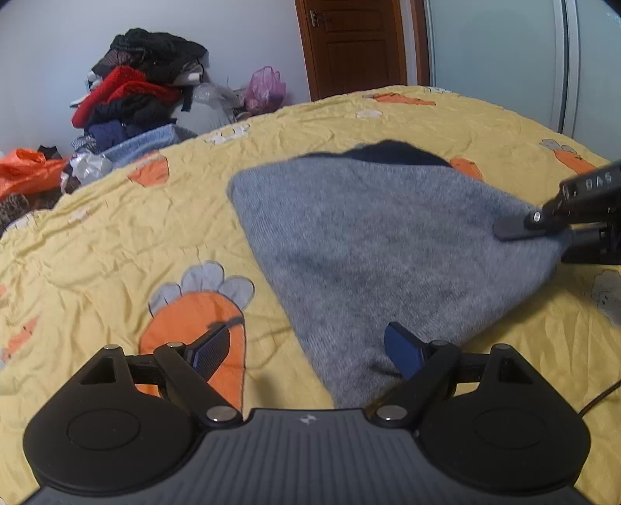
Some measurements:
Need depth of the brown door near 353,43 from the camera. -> 186.6 centimeters.
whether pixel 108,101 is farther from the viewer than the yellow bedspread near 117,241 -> Yes.
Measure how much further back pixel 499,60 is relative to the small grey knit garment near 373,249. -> 51.6 centimeters.
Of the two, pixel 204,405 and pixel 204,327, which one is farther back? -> Pixel 204,327.
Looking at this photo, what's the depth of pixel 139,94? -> 123.9 centimeters.
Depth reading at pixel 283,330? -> 19.2 centimeters.
